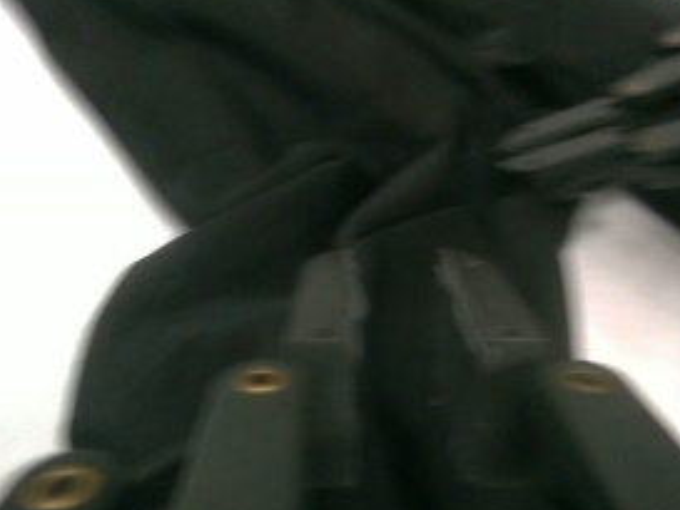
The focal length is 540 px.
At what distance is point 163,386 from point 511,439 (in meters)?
0.08

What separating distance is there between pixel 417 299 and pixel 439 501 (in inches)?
2.39

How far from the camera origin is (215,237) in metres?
0.16

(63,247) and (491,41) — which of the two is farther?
(491,41)

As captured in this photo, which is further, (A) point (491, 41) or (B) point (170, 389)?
(A) point (491, 41)

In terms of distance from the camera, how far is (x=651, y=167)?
174 millimetres

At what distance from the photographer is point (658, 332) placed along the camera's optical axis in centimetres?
19.3

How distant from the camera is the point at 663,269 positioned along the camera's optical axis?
21.2 centimetres

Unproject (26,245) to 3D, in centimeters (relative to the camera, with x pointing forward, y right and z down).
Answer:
(15.6, -9.1, -0.3)

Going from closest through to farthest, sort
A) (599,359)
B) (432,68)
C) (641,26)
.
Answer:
(599,359), (432,68), (641,26)

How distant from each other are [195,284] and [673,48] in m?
0.18

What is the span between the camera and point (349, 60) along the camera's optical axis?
0.748 ft

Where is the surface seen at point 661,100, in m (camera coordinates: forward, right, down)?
(0.179, 0.107, -0.051)

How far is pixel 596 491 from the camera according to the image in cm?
5.5

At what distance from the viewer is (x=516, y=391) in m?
0.07

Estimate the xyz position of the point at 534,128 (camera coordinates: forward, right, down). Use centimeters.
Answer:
(20.2, 7.2, -4.7)

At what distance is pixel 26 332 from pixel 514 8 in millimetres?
279

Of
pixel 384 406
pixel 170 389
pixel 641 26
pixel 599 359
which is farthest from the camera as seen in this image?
pixel 641 26

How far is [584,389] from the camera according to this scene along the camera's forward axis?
2.71 inches

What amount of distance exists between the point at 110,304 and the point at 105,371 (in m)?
0.02

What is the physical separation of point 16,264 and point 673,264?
23.4 centimetres

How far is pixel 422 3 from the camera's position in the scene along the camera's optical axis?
0.26 meters

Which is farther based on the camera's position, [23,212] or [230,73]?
[230,73]
